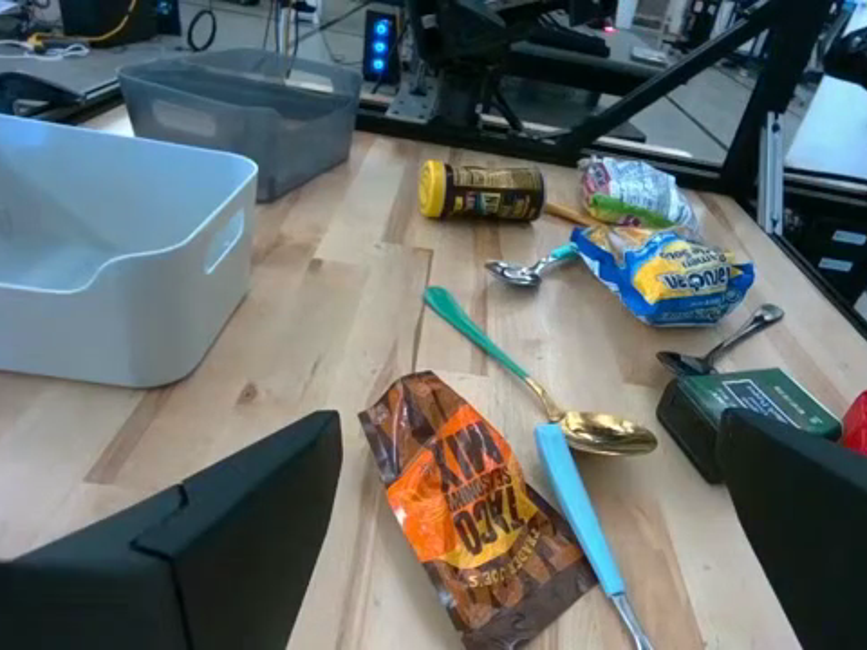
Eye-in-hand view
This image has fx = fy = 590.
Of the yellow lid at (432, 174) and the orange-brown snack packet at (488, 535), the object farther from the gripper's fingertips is the yellow lid.
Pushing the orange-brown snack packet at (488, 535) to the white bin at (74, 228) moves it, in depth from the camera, farther
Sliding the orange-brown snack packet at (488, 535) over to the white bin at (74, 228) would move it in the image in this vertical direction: up.
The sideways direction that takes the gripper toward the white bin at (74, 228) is left.
